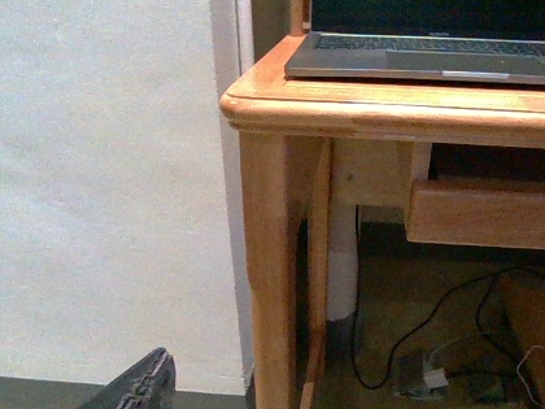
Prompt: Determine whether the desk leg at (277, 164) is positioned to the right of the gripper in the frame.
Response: nope

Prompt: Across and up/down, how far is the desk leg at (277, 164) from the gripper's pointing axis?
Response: left by 5.1cm, down by 6.3cm

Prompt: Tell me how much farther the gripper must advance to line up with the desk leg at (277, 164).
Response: 30.2cm

